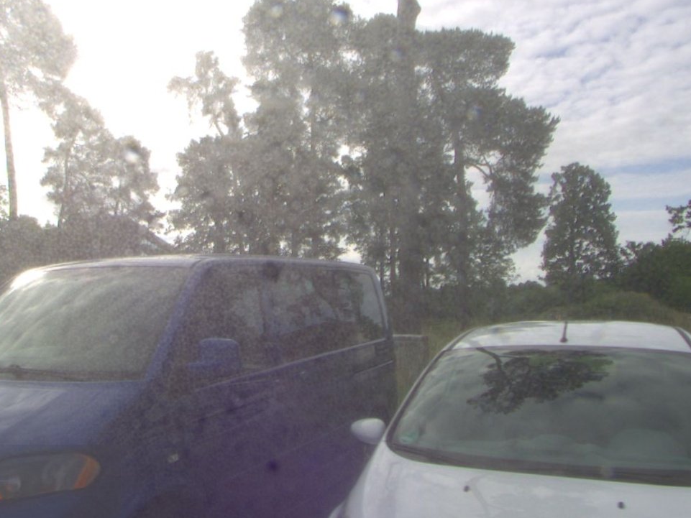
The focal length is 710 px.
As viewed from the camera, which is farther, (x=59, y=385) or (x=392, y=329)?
(x=392, y=329)

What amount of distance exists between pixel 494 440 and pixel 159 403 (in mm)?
2127

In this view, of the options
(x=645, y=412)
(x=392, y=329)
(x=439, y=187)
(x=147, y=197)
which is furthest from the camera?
(x=147, y=197)

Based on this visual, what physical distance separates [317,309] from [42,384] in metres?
2.31

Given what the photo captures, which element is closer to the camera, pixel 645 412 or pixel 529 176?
pixel 645 412

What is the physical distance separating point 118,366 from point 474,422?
2277 mm

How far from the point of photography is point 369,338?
589 cm

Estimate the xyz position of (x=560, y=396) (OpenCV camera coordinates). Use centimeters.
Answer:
(140, 90, 499)

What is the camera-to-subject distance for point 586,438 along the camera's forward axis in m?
4.79

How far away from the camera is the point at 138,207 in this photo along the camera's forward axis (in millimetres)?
59097

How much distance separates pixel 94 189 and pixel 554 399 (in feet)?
212

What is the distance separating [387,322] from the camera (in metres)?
6.44

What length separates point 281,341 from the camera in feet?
14.6

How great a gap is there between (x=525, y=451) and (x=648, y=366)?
0.80 m

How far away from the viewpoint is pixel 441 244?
2196 inches

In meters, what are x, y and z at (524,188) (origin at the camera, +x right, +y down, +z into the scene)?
(10.61, -3.98, 46.57)

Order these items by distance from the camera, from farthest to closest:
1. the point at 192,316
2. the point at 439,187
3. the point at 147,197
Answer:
the point at 147,197 > the point at 439,187 > the point at 192,316

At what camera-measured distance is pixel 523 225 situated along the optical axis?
45505 mm

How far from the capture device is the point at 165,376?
3.21 meters

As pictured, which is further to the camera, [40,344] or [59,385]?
[40,344]

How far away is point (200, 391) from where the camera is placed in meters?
3.51

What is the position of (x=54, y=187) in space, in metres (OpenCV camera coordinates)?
(-26.45, -6.48, 61.80)

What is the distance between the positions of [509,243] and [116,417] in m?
46.3
